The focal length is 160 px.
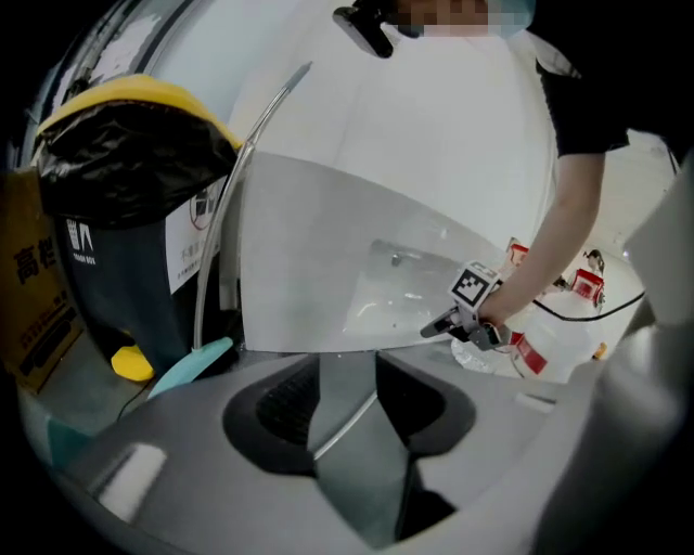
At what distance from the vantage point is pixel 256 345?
1.314 feet

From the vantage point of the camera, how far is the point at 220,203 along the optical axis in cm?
23.7

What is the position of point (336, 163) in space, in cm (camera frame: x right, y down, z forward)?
(-4.1, -35.9, 45.3)

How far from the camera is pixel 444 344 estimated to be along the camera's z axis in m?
0.653

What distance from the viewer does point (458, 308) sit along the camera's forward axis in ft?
0.914

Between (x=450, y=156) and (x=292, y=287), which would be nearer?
(x=292, y=287)

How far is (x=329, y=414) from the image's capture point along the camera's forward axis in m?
0.330

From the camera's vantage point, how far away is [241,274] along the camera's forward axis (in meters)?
0.316

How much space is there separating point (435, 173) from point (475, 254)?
0.365 meters

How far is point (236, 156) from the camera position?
22.3cm

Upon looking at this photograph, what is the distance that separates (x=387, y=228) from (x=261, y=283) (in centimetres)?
31.1

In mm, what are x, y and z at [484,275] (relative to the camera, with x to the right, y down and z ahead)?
(232, -2, 236)

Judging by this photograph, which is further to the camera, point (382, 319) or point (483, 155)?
point (483, 155)

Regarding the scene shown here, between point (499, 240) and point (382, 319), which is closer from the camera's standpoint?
point (382, 319)

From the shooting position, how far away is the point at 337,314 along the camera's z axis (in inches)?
17.13

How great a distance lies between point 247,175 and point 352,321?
43.2cm

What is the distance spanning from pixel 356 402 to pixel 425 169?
83.4cm
